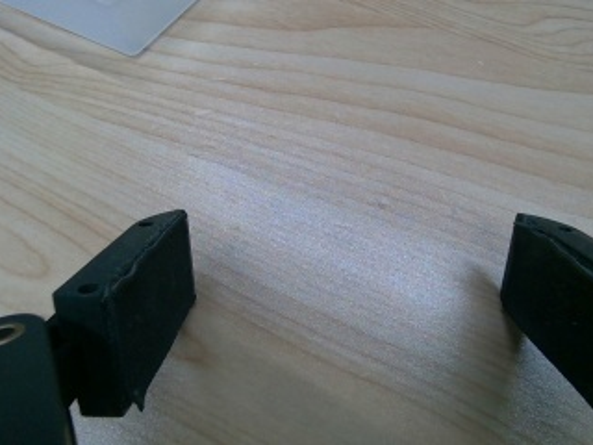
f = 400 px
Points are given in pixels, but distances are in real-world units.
Between point (432, 325) and point (304, 78), the distance is 4 inches.
Between point (304, 78) and point (343, 282), the lens is nearest to point (343, 282).
The estimated distance from point (173, 69) to point (343, 282) is 4 inches.
Weighing point (432, 325) against point (399, 101) for camera distance, the nearer is point (432, 325).
Weighing point (154, 308) against point (232, 251) for camera distance, the nearer is point (154, 308).
The depth of point (173, 69) is 6 inches.
